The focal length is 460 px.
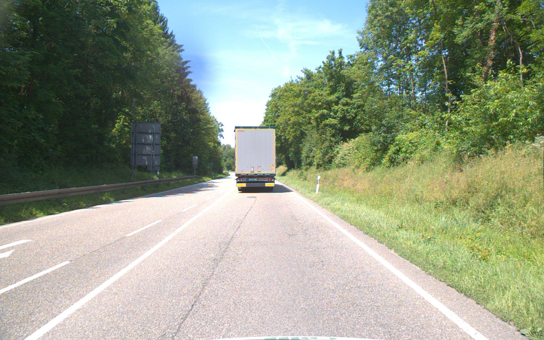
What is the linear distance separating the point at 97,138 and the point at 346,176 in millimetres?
18220

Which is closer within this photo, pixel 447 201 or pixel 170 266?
pixel 170 266

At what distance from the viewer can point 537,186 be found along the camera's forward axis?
354 inches

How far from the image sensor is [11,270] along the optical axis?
272 inches

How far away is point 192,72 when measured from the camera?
6851cm

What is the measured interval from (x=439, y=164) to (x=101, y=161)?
25.8 metres

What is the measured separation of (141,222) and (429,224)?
7.84 metres

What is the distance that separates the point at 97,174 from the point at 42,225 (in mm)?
19234

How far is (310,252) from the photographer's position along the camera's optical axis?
837 cm

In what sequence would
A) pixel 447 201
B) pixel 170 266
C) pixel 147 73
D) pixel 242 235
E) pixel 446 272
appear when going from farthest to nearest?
1. pixel 147 73
2. pixel 447 201
3. pixel 242 235
4. pixel 170 266
5. pixel 446 272

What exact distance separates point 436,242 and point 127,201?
56.3 feet

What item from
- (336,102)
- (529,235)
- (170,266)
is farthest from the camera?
(336,102)

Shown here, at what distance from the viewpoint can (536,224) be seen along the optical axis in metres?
8.70

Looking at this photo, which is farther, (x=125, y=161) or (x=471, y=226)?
(x=125, y=161)

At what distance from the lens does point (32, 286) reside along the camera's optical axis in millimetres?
5986

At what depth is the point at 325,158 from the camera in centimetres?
4721

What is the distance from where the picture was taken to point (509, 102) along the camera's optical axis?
13.9 m

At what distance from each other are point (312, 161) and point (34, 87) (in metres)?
40.2

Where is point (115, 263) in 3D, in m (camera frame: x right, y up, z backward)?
(-2.61, -1.48, -7.42)

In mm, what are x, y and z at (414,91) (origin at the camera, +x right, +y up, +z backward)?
(10163, 5291, -33734)

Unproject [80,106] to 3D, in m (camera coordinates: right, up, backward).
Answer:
(-14.28, 4.20, -33.28)

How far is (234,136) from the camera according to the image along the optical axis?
27.7m

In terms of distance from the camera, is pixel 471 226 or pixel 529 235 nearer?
pixel 529 235
